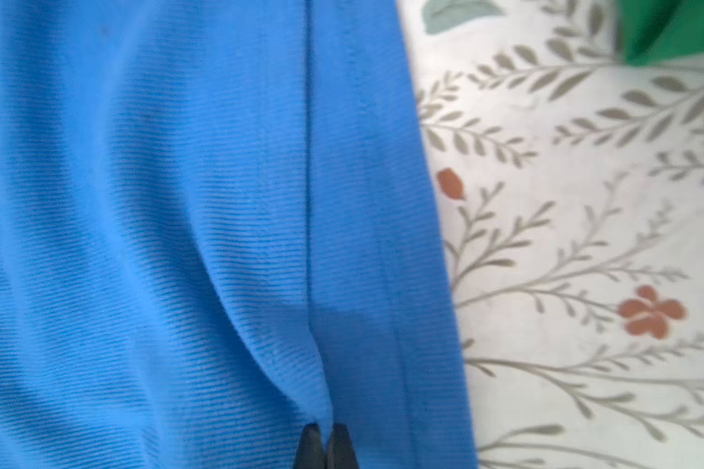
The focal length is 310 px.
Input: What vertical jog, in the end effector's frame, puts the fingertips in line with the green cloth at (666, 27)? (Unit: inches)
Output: up: 4.0
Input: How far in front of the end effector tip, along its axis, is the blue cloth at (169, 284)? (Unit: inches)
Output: 0.9
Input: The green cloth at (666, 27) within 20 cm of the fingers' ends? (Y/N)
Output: Y
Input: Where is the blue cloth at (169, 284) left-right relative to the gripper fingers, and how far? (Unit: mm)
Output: left: 48
